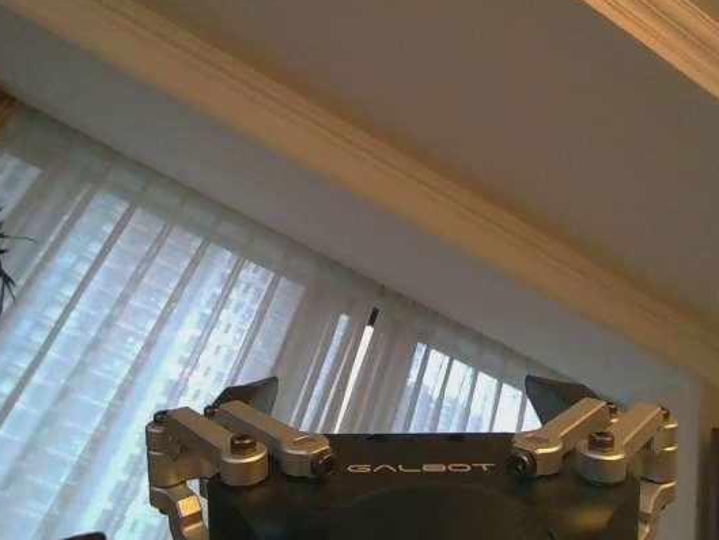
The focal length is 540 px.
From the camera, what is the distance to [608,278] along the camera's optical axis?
226.3cm

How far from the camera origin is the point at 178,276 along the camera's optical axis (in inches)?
101.49

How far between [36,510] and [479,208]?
2096 mm

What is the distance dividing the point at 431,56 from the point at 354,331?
160.7cm

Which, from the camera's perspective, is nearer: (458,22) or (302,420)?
(458,22)

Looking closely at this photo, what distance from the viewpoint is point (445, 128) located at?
6.092ft

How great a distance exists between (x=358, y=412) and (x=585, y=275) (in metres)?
1.305

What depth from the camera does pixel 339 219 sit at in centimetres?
225.0

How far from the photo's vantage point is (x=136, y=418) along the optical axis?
2.320m

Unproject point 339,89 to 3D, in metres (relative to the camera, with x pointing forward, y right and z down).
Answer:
(1.879, -0.072, -0.640)

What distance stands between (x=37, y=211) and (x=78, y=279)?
365 mm

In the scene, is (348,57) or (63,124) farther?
(63,124)

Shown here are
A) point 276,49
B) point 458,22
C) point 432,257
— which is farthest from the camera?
point 432,257

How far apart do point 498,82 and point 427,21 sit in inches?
11.11

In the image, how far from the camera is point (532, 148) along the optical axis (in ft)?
5.867

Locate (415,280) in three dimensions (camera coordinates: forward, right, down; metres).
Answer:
(2.520, 0.262, 0.049)

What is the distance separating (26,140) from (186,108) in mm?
1094

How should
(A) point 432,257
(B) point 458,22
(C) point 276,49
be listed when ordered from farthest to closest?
(A) point 432,257 → (C) point 276,49 → (B) point 458,22

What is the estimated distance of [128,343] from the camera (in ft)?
7.900

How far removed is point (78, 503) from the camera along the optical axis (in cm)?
216.3

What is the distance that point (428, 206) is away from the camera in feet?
6.862

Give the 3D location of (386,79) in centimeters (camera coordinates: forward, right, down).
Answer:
(175.6, 8.9, -63.1)
